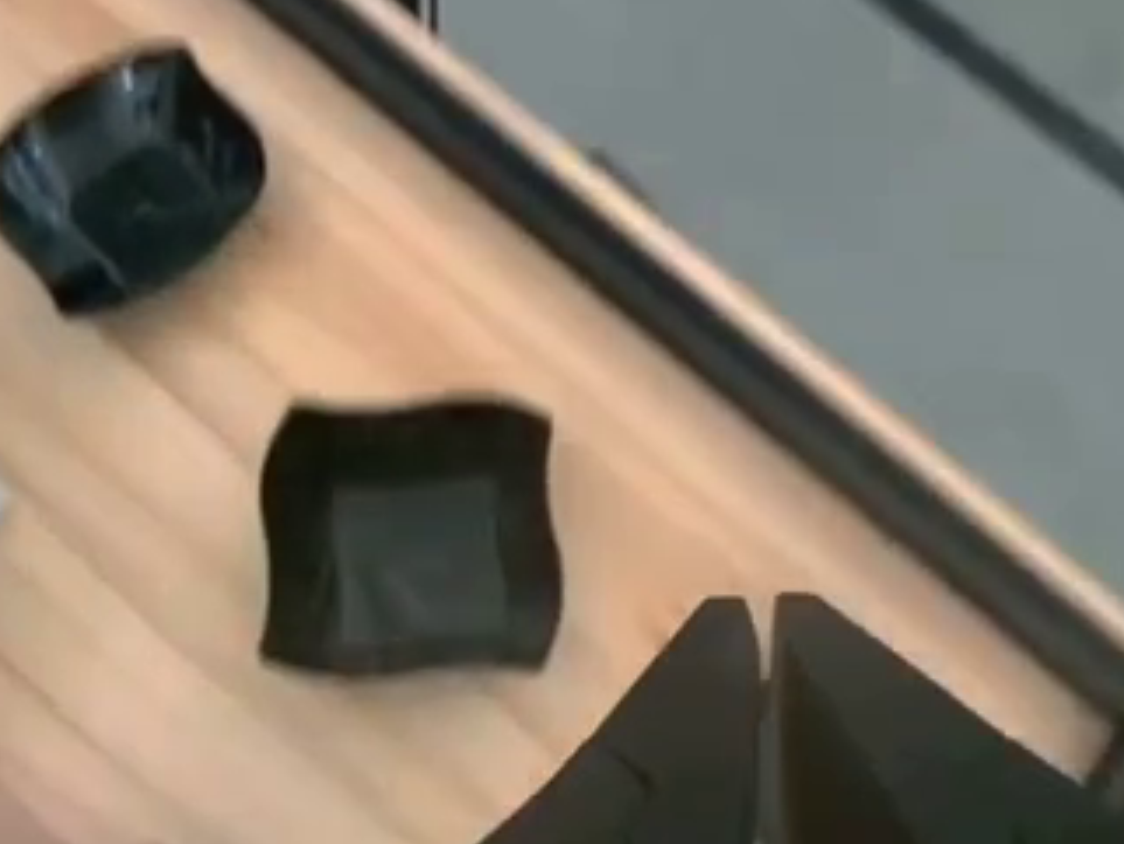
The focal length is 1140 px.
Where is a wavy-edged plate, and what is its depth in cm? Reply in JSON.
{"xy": [120, 169], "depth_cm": 39.1}
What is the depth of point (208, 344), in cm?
39.5
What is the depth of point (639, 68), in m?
1.533
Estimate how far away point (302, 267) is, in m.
0.411
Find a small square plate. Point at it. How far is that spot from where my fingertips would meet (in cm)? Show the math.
Where the fingertips would meet: pixel (773, 640), depth ≈ 10.9 cm
Small square plate: pixel (407, 534), depth ≈ 38.1 cm
Ahead = object depth − fingertip depth = 38.1 − 10.9 = 27.2 cm
Right of the fingertips ≈ -9.6 cm
Down from the fingertips ≈ 1.1 cm
Straight-line distance = √(ahead² + right² + down²) = √(27.2² + (-9.6)² + 1.1²) = 28.9 cm
